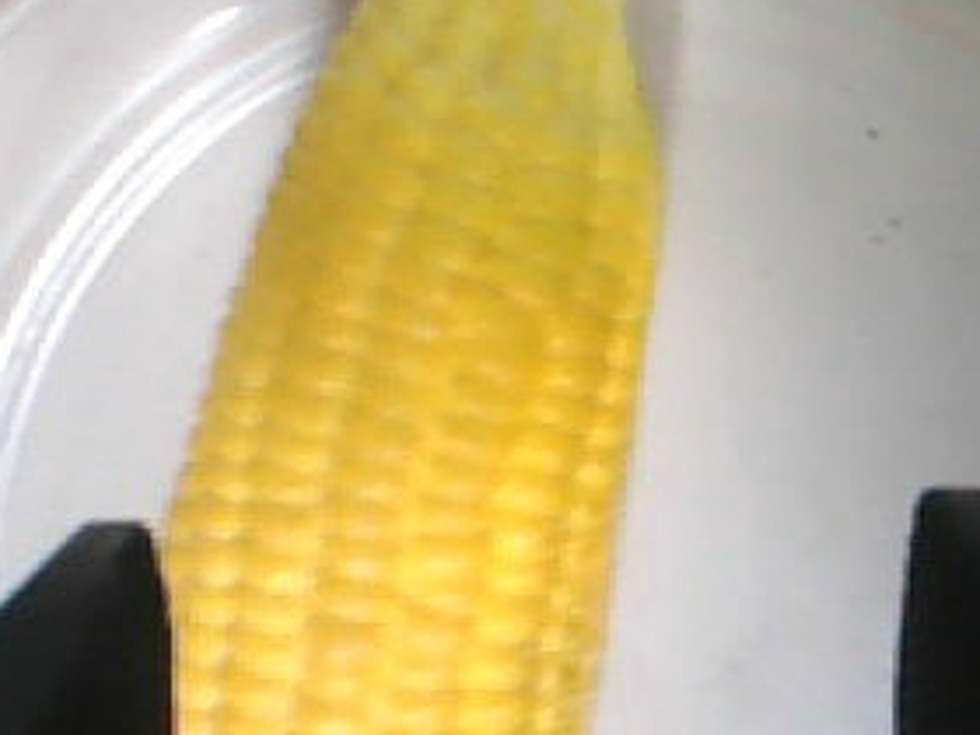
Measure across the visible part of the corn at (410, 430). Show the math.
Actual size ≈ 4.1 cm
Edges: (206, 402), (625, 461)
Size in the image = √((625 - 206)² + (461 - 402)²) = 423 px
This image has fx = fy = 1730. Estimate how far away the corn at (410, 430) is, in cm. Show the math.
Depth = focal length × actual size / size in the image = 1730 × 4.1 / 423 = 16.8 cm
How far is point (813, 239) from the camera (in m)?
0.19
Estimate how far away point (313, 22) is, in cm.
19.4
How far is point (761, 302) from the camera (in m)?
0.19
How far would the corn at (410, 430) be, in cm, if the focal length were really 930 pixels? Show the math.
Depth = focal length × actual size / size in the image = 930 × 4.1 / 423 = 9.0 cm
